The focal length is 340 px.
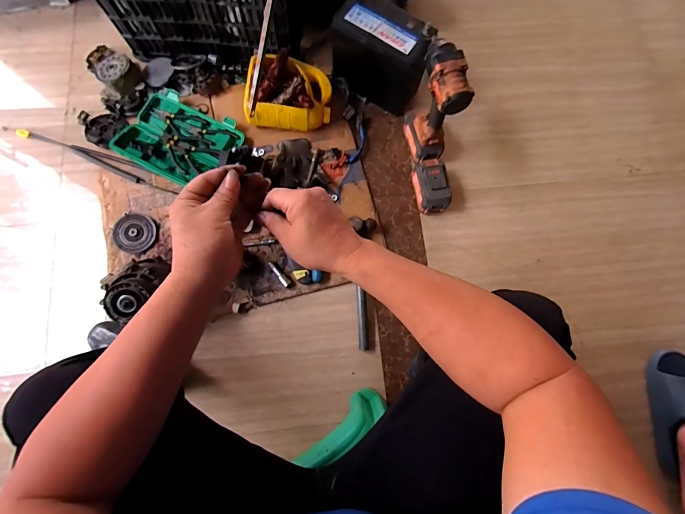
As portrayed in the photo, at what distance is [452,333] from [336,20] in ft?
2.769

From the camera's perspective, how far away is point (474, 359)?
31.6 centimetres

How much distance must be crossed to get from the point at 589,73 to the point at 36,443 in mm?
1473

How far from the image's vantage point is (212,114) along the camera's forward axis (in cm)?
98.6

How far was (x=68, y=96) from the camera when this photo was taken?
3.260 feet

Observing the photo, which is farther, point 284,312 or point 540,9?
point 540,9

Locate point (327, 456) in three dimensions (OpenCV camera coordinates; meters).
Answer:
(-0.026, 0.350, 0.603)

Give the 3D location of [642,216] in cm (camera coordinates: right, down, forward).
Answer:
(83.8, -11.2, 95.9)

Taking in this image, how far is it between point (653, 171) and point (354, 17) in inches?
37.05

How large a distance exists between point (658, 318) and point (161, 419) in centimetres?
113.9

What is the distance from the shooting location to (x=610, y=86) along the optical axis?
1.047m

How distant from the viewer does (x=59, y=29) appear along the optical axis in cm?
106.1

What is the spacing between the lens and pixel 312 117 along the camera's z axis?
35.62 inches

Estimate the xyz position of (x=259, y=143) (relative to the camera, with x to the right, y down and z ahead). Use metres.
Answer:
(-0.230, -0.316, 0.958)

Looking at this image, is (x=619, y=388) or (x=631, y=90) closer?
(x=619, y=388)

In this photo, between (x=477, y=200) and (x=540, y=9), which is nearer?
(x=477, y=200)

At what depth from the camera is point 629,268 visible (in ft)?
3.035

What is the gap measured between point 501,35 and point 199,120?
968 millimetres

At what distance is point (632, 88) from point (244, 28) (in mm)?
1156

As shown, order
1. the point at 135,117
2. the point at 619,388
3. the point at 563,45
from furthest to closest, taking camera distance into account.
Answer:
the point at 563,45 → the point at 135,117 → the point at 619,388

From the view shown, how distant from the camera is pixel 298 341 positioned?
865 mm

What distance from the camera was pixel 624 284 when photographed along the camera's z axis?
0.916 m

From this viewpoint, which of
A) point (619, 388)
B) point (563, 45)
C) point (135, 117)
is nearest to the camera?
point (619, 388)
